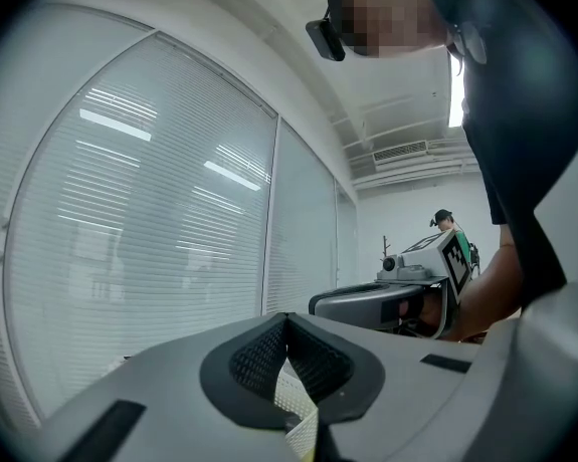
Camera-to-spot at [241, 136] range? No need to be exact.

0.8 m

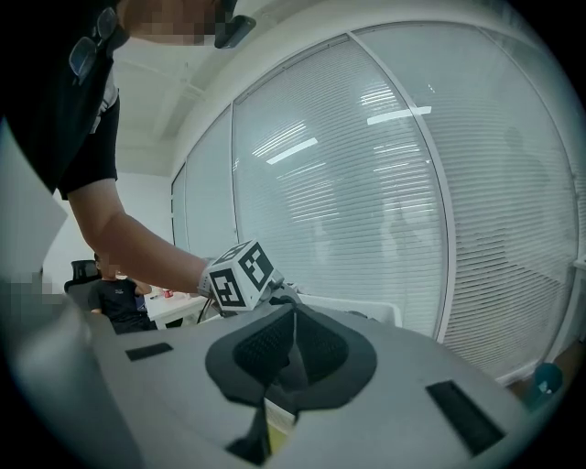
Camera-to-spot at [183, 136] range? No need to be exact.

1.7 m

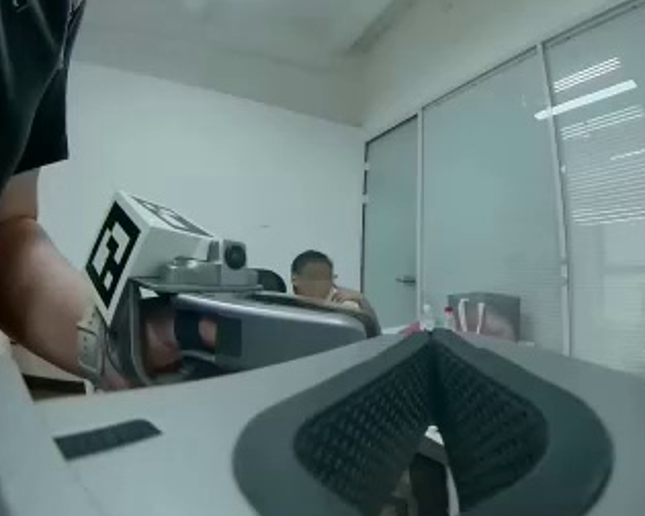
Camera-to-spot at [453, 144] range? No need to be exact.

1.8 m

